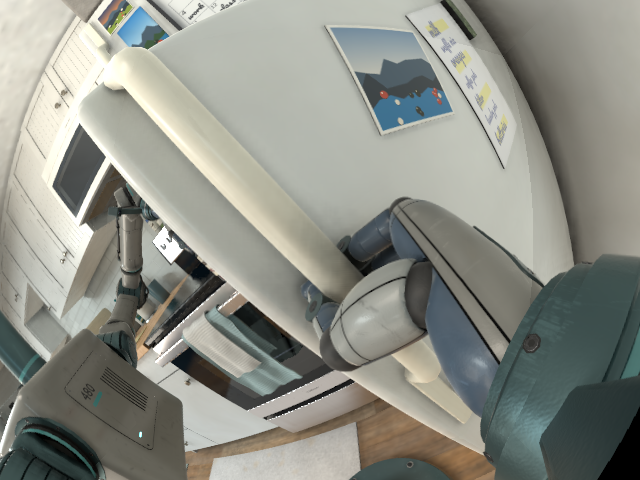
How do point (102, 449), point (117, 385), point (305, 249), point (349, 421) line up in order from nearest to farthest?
point (305, 249) < point (102, 449) < point (117, 385) < point (349, 421)

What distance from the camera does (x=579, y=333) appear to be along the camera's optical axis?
2.8cm

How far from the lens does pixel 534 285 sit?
2.20 inches

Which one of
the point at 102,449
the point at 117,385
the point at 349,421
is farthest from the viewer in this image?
the point at 349,421

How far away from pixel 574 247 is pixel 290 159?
97.9cm

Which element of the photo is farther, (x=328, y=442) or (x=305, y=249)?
(x=328, y=442)

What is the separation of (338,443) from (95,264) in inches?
72.12

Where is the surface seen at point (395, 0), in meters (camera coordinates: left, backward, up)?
(-0.098, -0.247, 0.312)

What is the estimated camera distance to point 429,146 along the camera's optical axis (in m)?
0.250

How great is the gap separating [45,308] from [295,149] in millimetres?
3224

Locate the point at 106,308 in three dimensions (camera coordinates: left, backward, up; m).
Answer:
(1.530, -1.483, -0.491)

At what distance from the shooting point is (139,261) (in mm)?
623

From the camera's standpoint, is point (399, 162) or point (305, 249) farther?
point (399, 162)

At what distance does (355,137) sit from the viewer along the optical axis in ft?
0.677

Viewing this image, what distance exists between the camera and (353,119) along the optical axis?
0.676ft

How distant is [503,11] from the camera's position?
1.028 feet

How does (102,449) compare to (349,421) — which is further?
(349,421)

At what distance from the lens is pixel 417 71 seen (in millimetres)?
247

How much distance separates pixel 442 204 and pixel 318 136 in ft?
0.482

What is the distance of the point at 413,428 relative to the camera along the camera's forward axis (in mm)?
848

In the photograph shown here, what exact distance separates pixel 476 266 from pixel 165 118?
13.2 centimetres

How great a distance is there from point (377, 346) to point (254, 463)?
1.702 meters

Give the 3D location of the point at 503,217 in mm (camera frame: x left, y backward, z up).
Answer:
(-263, -327, 32)
